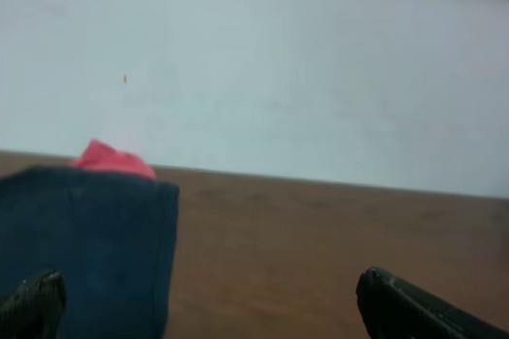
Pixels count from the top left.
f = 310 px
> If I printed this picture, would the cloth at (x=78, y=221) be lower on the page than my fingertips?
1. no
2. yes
1
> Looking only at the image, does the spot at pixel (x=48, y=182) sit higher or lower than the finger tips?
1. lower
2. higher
2
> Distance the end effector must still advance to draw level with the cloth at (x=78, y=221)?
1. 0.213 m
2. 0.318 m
1
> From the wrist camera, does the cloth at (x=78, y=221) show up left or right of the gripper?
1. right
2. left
2
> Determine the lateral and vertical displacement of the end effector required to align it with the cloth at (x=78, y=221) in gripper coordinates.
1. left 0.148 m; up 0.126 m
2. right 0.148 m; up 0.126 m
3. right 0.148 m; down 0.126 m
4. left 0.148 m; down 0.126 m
4
